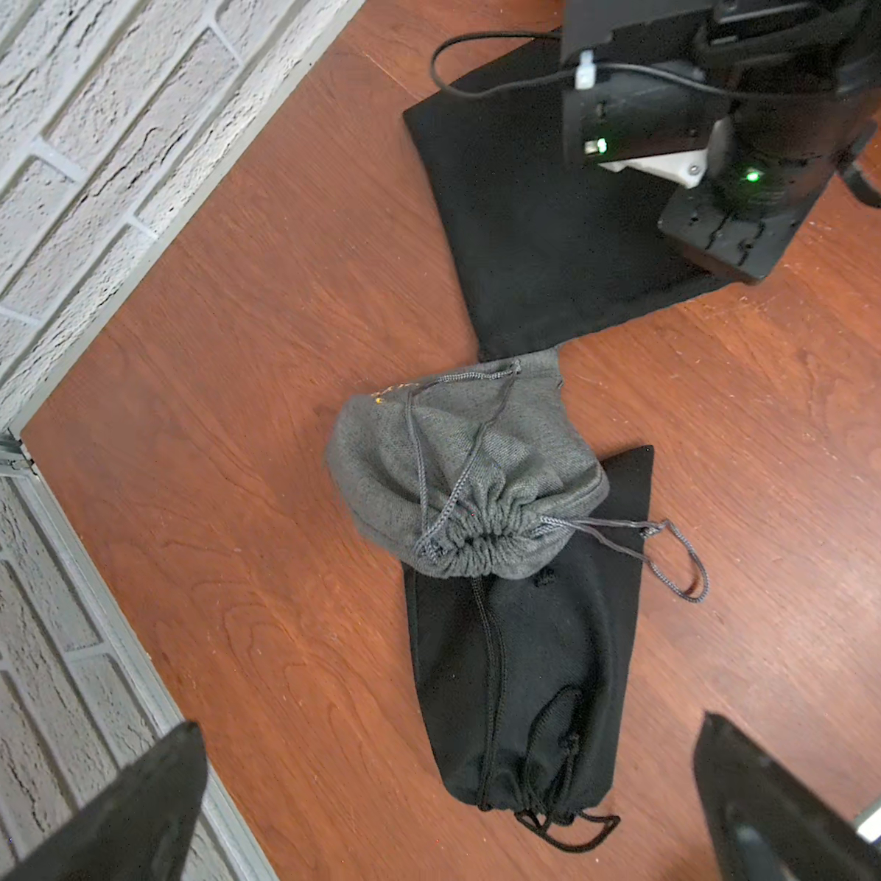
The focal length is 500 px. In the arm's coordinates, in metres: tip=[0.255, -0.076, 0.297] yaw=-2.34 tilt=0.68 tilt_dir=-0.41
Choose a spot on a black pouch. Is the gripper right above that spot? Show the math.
Black pouch: at (521, 649)
Going straight down, the gripper lands at: (554, 600)
Offset right in the picture ≈ -0.021 m
Offset up in the picture ≈ -0.027 m
Picture right, in the arm's axes = (cos(yaw), sin(yaw)) = (cos(-2.34), sin(-2.34)) = (-0.696, -0.718)
Picture up, in the arm's axes = (-sin(yaw), cos(yaw)) = (0.718, -0.696)
Move = offset right × picture right + offset up × picture up = -0.021 × (-0.696, -0.718) + (-0.027) × (0.718, -0.696) = (-0.005, 0.034) m
Target = tip + move = (0.255, -0.076) + (-0.005, 0.034) = (0.250, -0.042) m
Distance to move = √((-0.005)² + 0.034²) = 0.034 m
Lined up (within 0.02 m)? 0.034 ≥ 0.02, so no
